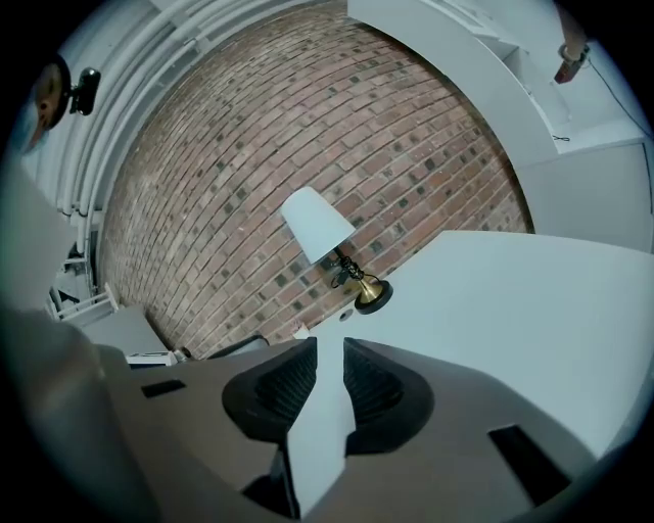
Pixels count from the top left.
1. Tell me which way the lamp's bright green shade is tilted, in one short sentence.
The lamp's shade is white, not green, and it tilts toward the upper left of the picture.
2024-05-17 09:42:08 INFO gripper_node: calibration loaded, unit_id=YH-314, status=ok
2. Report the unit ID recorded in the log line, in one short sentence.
The unit ID in the log line is YH-314.
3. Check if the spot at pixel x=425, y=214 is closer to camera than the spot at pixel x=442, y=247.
no
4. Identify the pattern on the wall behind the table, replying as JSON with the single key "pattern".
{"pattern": "brick"}
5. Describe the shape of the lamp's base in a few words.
Round and disc-like
